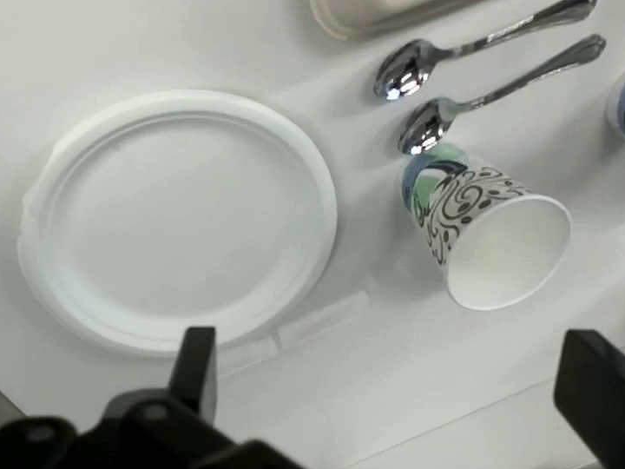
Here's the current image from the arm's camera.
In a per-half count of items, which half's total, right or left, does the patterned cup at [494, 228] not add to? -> left
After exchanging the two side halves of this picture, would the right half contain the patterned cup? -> no
